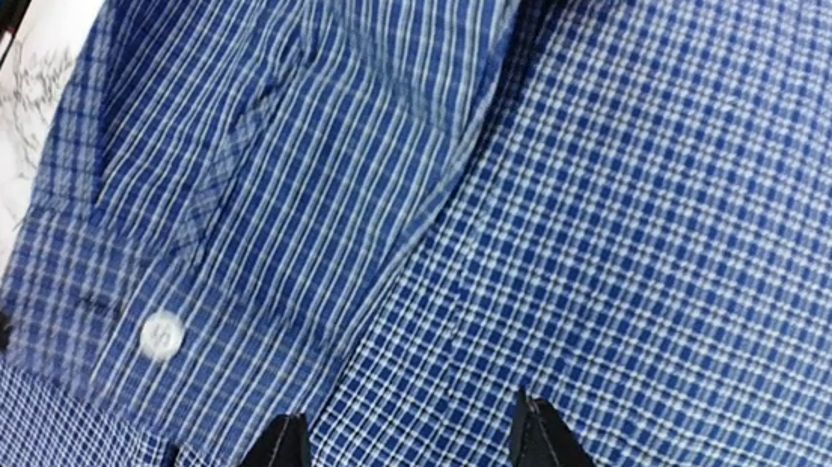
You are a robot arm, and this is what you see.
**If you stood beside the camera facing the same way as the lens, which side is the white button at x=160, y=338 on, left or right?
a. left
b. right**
a

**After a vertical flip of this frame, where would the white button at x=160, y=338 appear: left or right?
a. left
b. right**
a

